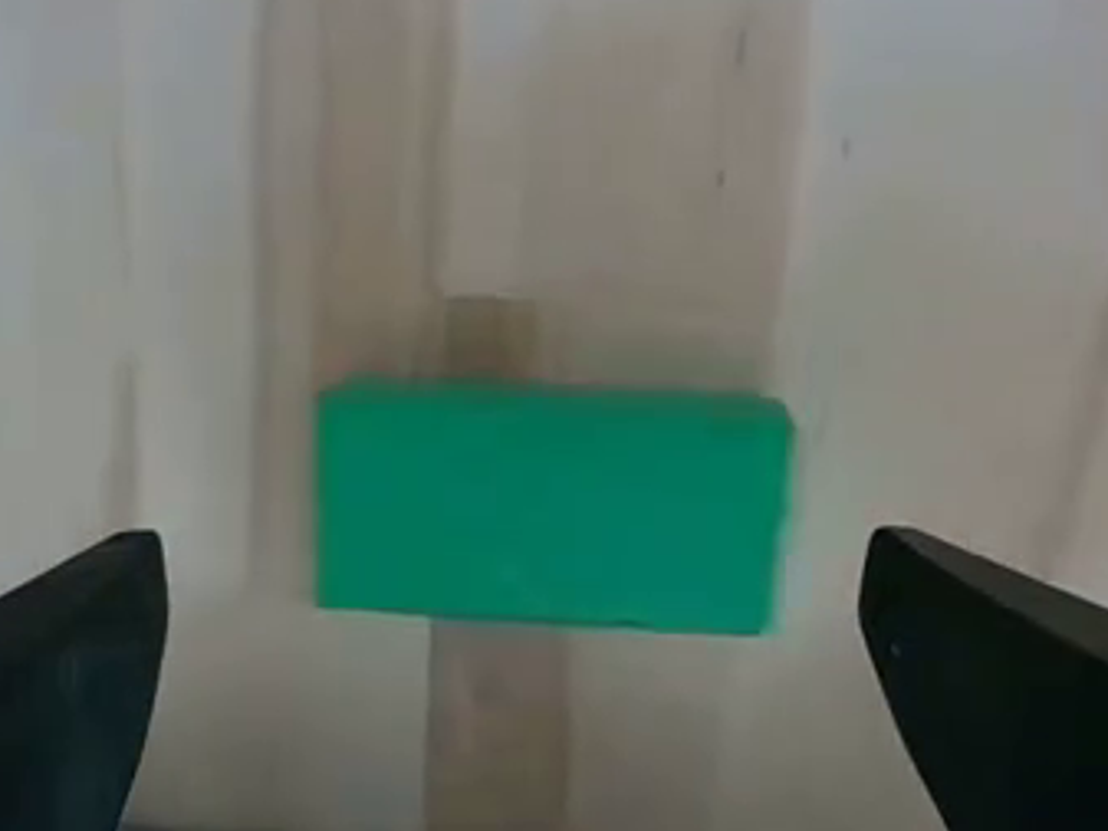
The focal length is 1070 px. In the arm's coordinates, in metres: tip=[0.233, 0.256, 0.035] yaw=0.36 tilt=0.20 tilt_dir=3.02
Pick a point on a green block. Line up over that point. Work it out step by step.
Green block: pixel (550, 507)
Going straight down, the gripper lands at: (560, 490)
Error right in the image ≈ -0.001 m
Error up in the image ≈ -0.002 m
Image right, in the arm's axes = (cos(yaw), sin(yaw)) = (cos(0.36), sin(0.36)) = (0.936, 0.352)
Image up, in the arm's axes = (-sin(yaw), cos(yaw)) = (-0.352, 0.936)
Move = error right × image right + error up × image up = -0.001 × (0.936, 0.352) + (-0.002) × (-0.352, 0.936) = (0.000, -0.002) m
Target = tip + move = (0.233, 0.256) + (0.000, -0.002) = (0.233, 0.254) m
Distance to move = √(0.000² + (-0.002)²) = 0.002 m
Lined up before moving (within 0.02 m)? 0.002 < 0.02, so yes
